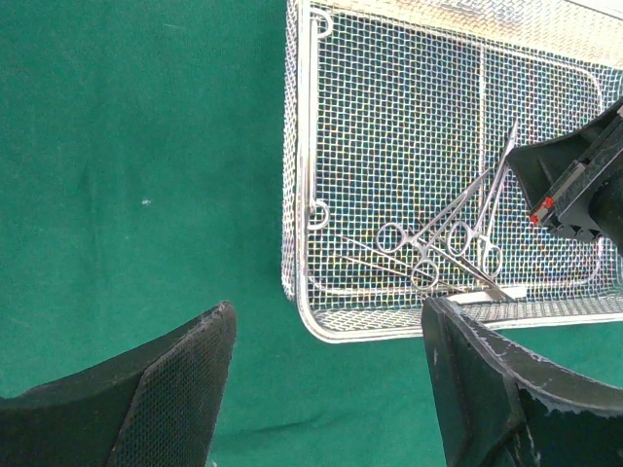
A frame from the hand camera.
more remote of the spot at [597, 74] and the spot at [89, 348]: the spot at [597, 74]
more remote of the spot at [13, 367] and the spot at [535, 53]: the spot at [535, 53]
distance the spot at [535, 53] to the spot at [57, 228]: 40.6 cm
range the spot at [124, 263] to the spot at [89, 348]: 5.4 cm
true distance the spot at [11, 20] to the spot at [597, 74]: 47.5 cm
